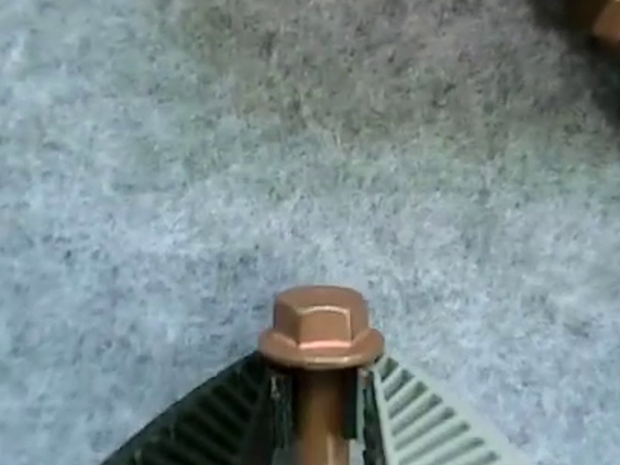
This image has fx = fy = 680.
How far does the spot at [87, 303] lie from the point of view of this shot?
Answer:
11.9 cm.
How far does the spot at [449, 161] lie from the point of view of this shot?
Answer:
12.9 cm.
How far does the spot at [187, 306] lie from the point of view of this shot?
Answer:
12.1 cm.
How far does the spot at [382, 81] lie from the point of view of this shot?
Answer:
12.8 cm.
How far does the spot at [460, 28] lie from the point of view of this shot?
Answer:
13.0 cm.
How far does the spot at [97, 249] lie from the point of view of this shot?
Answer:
11.9 cm.
